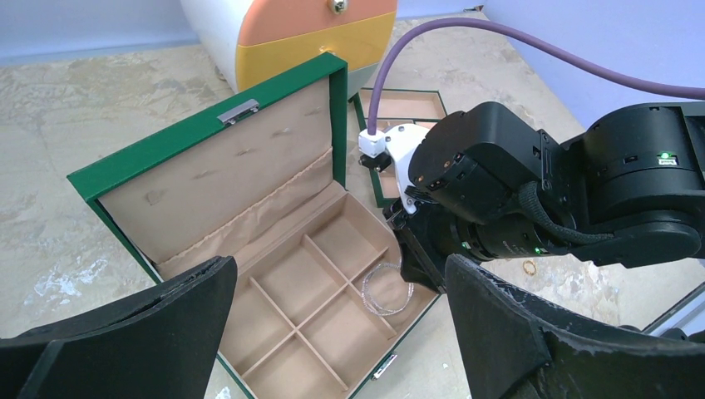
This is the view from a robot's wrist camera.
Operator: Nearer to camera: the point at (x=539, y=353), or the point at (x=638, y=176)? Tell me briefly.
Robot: Looks like the point at (x=539, y=353).
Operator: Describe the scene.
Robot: A black robot arm with a purple cable reaches into an open green box with a beige, divided interior. A thin, clear or silvery loop sits in one compartment, and a smaller green-edged box and a rounded orange, yellow and white object are behind it. A small gold-coloured ring and a clear, shiny item lie on the pale surface.
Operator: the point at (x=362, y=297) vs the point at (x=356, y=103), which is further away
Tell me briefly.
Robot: The point at (x=356, y=103) is deeper.
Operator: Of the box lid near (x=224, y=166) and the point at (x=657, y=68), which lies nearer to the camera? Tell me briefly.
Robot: The box lid near (x=224, y=166) is closer.
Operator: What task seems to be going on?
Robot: A robot arm seems to be placing or picking up a thin loop in a compartment of a jewellery-style box.
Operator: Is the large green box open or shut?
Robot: Open
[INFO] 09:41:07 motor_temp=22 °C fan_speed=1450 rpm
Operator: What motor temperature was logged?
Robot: 22 °C
